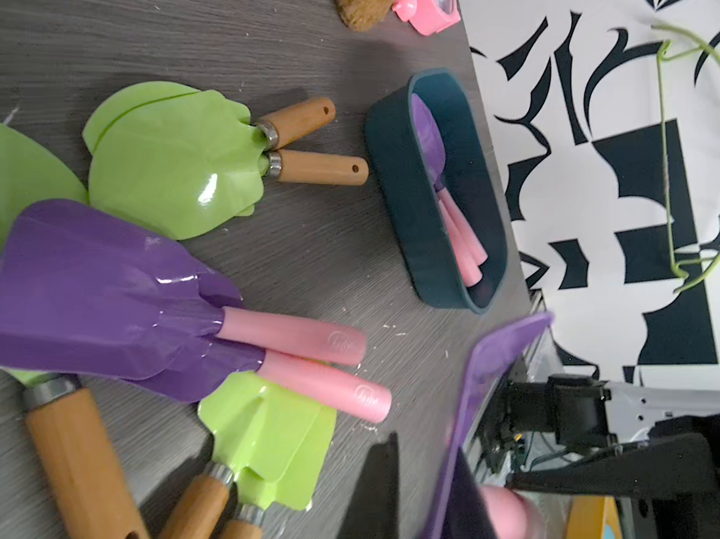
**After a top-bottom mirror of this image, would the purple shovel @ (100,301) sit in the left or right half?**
left

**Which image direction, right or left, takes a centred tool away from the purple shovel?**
right

